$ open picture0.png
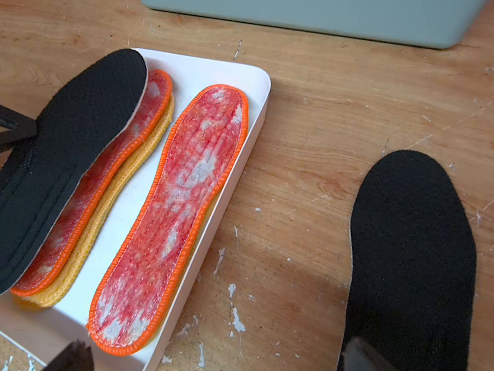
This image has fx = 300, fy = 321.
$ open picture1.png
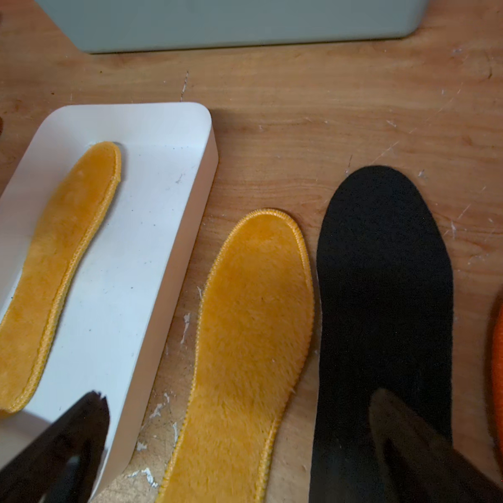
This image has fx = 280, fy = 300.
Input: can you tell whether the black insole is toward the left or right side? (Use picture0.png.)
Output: Left.
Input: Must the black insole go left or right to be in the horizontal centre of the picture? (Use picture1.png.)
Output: Left.
